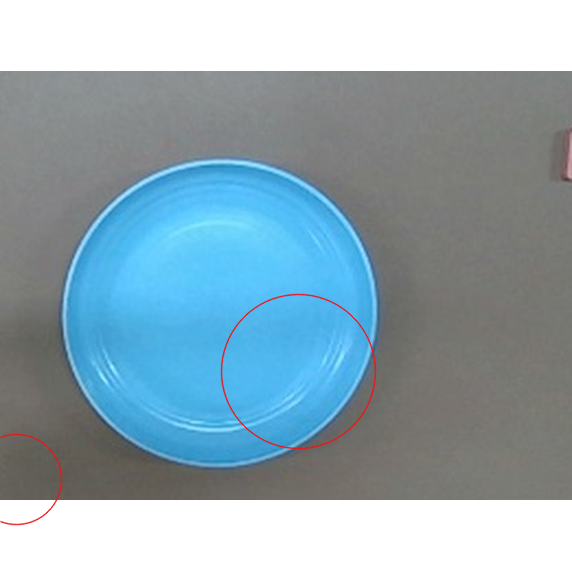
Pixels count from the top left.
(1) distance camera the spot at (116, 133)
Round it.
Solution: ~0.53 metres
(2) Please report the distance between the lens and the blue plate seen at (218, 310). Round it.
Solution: ~0.55 metres
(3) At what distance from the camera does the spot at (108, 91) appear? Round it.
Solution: ~0.52 metres
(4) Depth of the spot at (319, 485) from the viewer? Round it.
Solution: ~0.59 metres
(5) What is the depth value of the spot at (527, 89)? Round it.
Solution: ~0.57 metres
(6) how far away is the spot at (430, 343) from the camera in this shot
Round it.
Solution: ~0.59 metres
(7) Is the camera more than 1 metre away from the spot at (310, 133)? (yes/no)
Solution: no
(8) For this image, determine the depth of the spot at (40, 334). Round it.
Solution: ~0.54 metres
